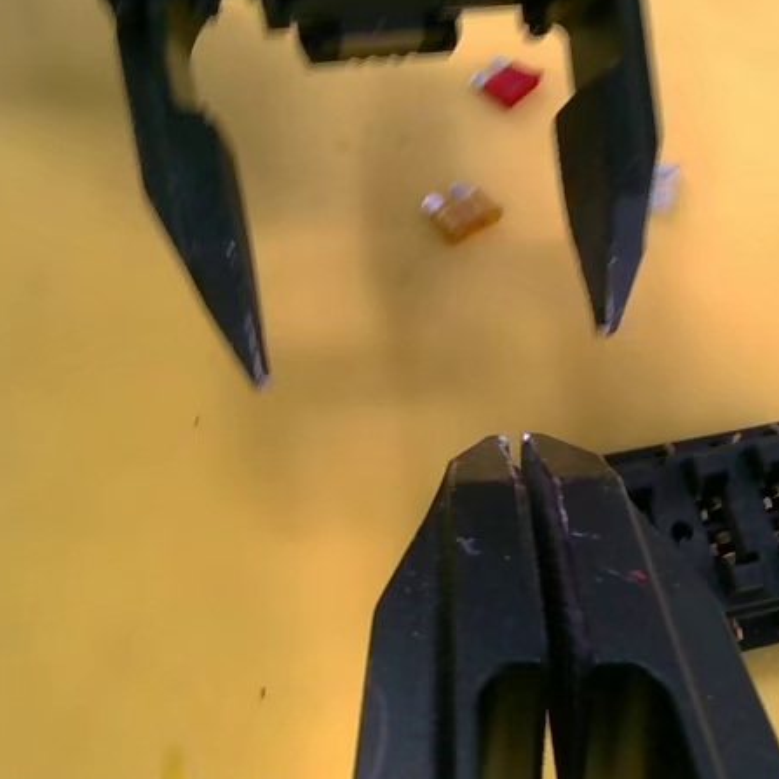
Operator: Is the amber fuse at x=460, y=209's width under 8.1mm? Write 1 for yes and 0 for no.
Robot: 0
